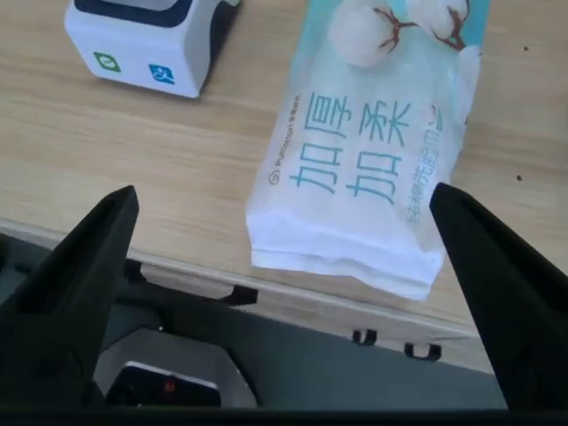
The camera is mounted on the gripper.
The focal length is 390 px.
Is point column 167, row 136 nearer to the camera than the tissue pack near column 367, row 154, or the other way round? the tissue pack near column 367, row 154
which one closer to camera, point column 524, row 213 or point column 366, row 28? point column 366, row 28
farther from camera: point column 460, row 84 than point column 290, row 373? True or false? false
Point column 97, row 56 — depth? around 0.277 metres
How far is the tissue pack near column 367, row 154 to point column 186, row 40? around 0.143 metres
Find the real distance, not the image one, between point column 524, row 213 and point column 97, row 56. around 0.315 metres
